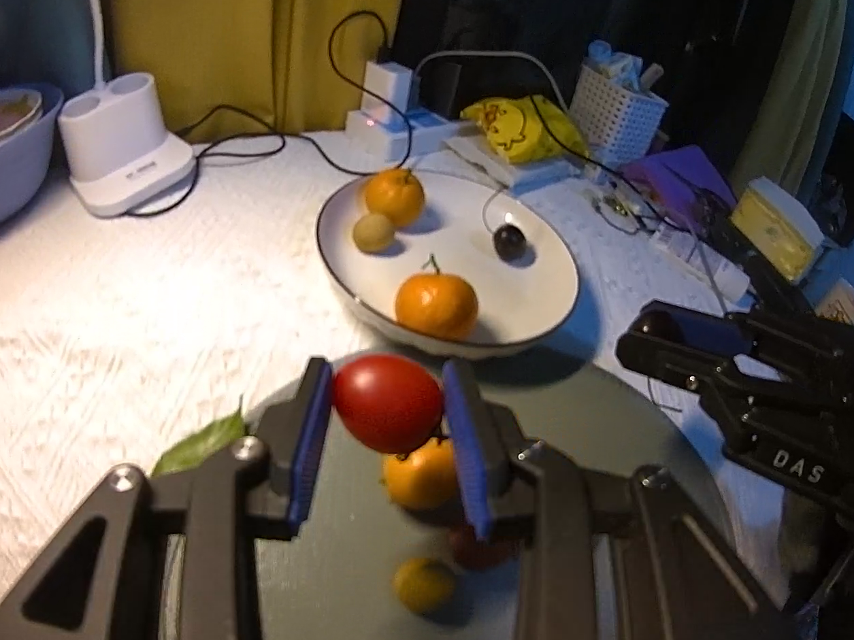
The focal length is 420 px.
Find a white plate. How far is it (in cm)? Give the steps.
Pixel: (525, 299)
Edge pixels: (317, 222), (573, 307)
Size in pixels = √((573 − 317)² + (307 − 222)²) = 270 px
Actual size ≈ 16.7 cm
Depth = focal length × actual size / size in pixels = 420 × 16.7 / 270 = 26.0 cm
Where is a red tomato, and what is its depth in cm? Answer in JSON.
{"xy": [389, 400], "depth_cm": 11.0}
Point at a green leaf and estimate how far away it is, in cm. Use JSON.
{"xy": [189, 453], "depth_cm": 15.8}
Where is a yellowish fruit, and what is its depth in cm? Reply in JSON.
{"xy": [423, 585], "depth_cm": 12.1}
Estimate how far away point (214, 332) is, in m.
0.214
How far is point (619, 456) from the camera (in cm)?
19.2
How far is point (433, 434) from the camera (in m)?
0.117
